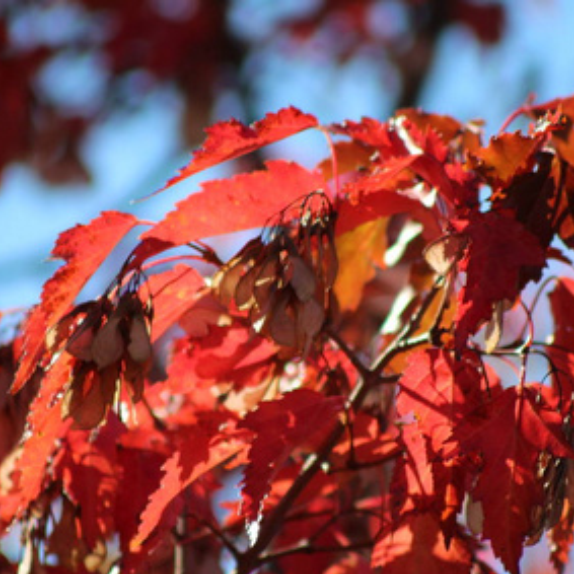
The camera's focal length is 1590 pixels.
**Is the orange leaf seen at (x=69, y=280) nearer to the camera than the yellow leaf seen at (x=360, y=260), or the other way round?
A: the orange leaf B: the yellow leaf**
A

**What depth would a depth sensor at the camera report for the red leaf seen at (x=232, y=205)?
A: 49 cm B: 104 cm**
A

**How far does the camera sit from the surface at (x=114, y=495)?
A: 29 cm B: 15 cm C: 54 cm**
C

**I want to know how far the surface at (x=495, y=435) is from the camera.
A: 100 cm B: 69 cm C: 48 cm**
C

